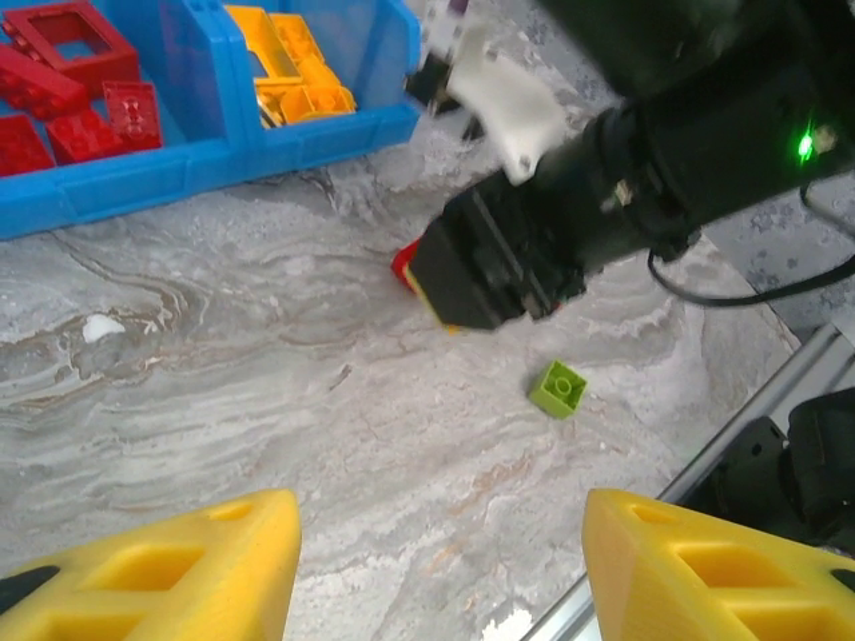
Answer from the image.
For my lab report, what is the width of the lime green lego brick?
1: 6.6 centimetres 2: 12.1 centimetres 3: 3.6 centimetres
3
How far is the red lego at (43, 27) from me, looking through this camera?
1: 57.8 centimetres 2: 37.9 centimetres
2
